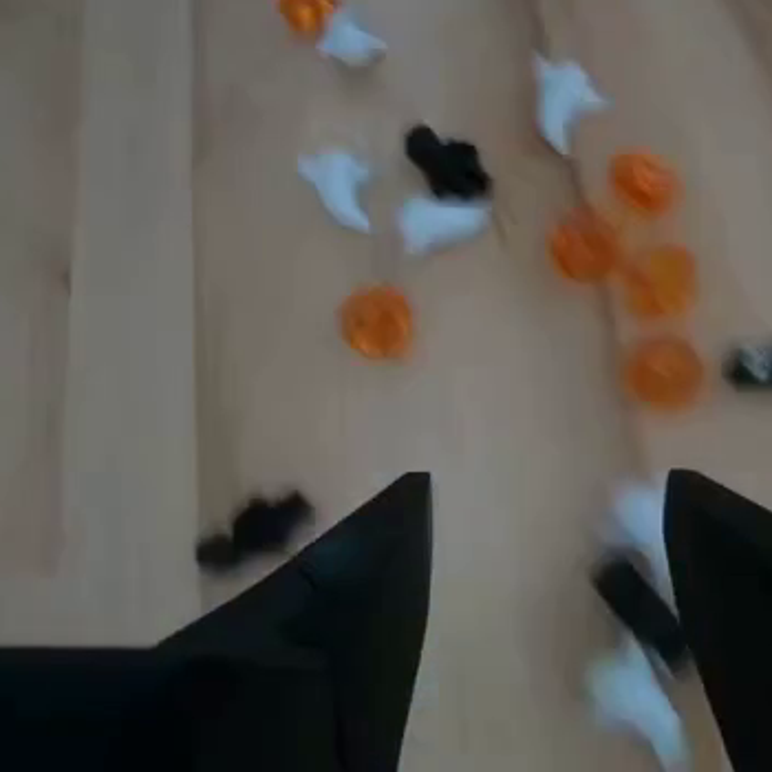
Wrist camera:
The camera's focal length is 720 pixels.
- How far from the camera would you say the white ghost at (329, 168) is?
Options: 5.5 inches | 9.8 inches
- 9.8 inches
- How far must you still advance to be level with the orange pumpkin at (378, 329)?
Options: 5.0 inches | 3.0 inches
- 5.0 inches
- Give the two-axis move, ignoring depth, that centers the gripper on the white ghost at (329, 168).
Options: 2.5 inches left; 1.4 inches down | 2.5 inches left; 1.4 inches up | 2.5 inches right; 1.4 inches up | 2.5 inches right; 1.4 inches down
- 2.5 inches left; 1.4 inches up
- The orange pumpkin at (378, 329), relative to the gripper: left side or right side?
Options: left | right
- left
